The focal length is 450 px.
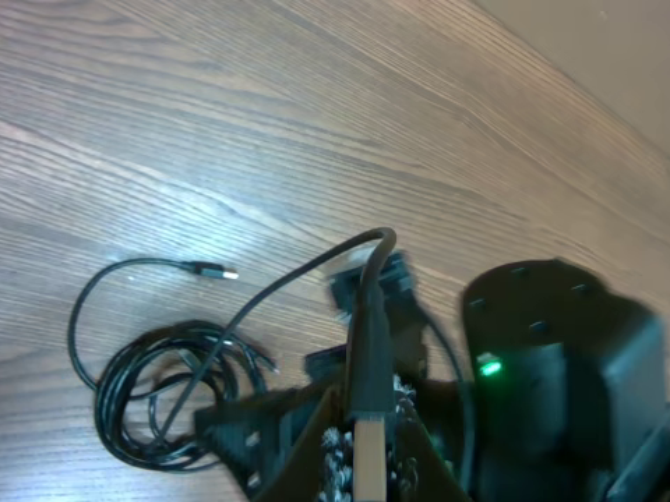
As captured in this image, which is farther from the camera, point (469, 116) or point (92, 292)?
point (469, 116)

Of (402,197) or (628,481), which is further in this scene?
(402,197)

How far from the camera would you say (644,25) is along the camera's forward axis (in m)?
0.56

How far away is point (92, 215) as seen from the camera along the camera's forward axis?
0.39 meters

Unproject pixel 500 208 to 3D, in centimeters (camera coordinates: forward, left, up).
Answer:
(60.9, -22.9, 5.9)

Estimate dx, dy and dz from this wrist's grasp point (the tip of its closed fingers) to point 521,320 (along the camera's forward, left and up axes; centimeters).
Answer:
(6.5, -6.0, 0.9)

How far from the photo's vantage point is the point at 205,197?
43.2 cm

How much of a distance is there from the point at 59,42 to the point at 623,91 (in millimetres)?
764

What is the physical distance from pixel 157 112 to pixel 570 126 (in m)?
0.60

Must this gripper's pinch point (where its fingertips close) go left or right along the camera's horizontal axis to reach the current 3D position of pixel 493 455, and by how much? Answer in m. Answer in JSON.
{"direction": "right", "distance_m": 0.061}

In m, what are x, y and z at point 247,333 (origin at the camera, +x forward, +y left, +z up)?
(0.445, 0.083, -0.080)

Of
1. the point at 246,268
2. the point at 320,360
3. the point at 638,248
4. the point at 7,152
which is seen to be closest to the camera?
the point at 320,360

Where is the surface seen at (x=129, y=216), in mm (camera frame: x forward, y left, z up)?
(403, 175, 29)

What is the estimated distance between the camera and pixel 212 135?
1.437 feet

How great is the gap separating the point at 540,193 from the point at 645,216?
29.7cm

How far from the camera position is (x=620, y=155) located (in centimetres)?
75.6

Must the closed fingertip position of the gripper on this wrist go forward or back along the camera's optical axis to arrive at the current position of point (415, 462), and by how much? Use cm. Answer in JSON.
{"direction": "back", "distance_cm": 3.1}

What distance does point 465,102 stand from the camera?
0.59m

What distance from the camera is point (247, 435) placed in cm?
22.9

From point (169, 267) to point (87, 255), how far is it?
63 mm

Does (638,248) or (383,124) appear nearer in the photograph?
(383,124)

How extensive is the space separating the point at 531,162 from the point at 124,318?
0.56m

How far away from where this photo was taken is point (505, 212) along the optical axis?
615 millimetres

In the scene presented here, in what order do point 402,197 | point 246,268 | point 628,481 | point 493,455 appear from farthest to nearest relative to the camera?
1. point 402,197
2. point 246,268
3. point 493,455
4. point 628,481

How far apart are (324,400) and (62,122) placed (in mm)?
392

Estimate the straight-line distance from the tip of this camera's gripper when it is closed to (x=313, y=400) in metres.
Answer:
0.12

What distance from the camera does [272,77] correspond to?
46.7cm
